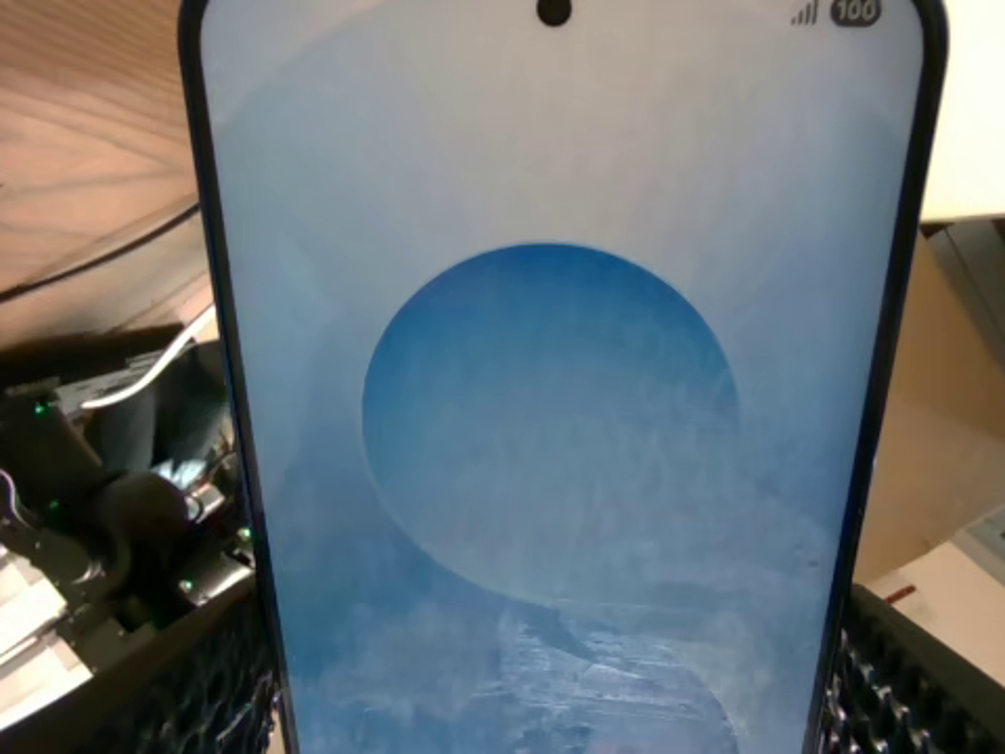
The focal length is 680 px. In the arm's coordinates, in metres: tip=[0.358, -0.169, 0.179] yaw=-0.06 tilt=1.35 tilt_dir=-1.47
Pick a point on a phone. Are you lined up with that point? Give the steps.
Phone: pixel (564, 200)
Going straight down, the gripper lands at: (550, 618)
Gap right in the image ≈ 0.033 m
Gap up in the image ≈ 0.014 m
Image right, in the arm's axes = (cos(yaw), sin(yaw)) = (cos(-0.06), sin(-0.06)) = (0.998, -0.060)
Image up, in the arm's axes = (-sin(yaw), cos(yaw)) = (0.060, 0.998)
Move = gap right × image right + gap up × image up = 0.033 × (0.998, -0.060) + 0.014 × (0.060, 0.998) = (0.034, 0.012) m
Goal = tip + move = (0.358, -0.169) + (0.034, 0.012) = (0.392, -0.157) m
Distance to move = √(0.034² + 0.012²) = 0.036 m
Lined up (within 0.02 m)? 0.036 ≥ 0.02, so no
